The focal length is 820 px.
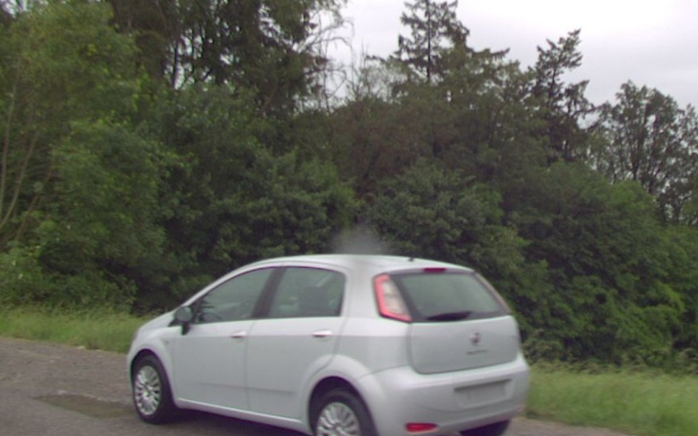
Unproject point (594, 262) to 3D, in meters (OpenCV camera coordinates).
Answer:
(15.52, 2.72, 50.04)

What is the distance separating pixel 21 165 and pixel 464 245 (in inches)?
954

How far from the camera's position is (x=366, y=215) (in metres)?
43.2

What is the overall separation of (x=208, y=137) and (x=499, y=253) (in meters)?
17.7

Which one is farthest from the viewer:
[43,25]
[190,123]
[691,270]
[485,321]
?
[691,270]

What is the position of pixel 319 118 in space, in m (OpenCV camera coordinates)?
(-1.69, -6.03, 51.34)

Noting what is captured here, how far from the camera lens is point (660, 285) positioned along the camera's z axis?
54952 mm

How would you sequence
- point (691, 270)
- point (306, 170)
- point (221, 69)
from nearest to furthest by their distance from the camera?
point (306, 170), point (221, 69), point (691, 270)

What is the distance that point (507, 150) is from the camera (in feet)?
164

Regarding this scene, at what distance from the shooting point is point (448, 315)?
18.3 feet

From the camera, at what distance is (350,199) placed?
36.7m

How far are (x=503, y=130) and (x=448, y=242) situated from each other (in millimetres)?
12308

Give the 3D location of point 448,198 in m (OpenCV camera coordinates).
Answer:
(5.32, -1.02, 42.64)

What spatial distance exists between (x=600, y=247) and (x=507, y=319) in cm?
4638

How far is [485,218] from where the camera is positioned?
46741mm

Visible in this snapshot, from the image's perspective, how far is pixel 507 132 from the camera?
49.1 metres

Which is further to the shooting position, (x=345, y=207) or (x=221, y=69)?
(x=221, y=69)

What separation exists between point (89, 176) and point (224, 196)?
14.1 meters

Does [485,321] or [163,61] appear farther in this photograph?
[163,61]

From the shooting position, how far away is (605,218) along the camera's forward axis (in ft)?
165

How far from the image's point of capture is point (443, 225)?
4110 cm

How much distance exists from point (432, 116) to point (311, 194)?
14094 millimetres

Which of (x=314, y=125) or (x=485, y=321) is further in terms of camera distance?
(x=314, y=125)
